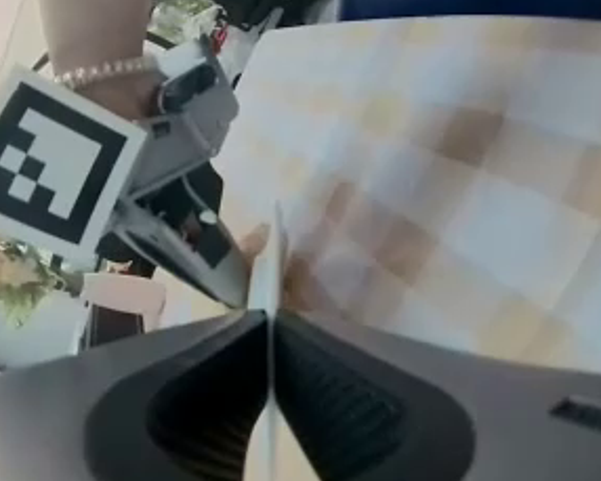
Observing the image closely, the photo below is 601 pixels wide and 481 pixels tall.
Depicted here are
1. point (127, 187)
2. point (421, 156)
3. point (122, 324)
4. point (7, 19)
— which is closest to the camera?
point (127, 187)

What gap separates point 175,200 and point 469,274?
15.5 cm

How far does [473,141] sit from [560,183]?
0.051 m

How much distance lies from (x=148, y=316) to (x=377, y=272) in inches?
18.91

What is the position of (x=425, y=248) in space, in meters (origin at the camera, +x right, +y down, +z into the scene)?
(0.068, 0.006, 0.172)

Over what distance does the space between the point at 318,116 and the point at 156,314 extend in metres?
0.418

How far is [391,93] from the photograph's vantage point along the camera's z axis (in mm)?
205

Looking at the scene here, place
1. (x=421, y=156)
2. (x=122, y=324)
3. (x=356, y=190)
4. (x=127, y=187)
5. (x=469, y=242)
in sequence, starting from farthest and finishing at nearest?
(x=122, y=324), (x=356, y=190), (x=421, y=156), (x=469, y=242), (x=127, y=187)

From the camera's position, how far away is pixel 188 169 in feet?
0.492

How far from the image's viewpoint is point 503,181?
0.464 ft

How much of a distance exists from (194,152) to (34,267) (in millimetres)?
330

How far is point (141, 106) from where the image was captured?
139 millimetres

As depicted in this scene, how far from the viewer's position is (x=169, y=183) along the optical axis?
16.0 cm

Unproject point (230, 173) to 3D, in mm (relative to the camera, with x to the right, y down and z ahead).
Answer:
(-90, -84, 391)

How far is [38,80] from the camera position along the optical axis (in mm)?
92

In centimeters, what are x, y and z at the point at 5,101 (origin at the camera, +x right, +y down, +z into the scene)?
(-11.5, -4.7, 8.5)

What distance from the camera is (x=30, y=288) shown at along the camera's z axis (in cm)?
32.2

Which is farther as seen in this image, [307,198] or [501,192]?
[307,198]

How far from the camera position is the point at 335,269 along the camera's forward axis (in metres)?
0.223

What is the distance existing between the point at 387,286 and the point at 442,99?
4.60 inches

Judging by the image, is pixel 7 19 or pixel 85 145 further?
pixel 7 19

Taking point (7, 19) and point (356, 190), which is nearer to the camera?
point (356, 190)

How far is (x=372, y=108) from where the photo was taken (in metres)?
0.217
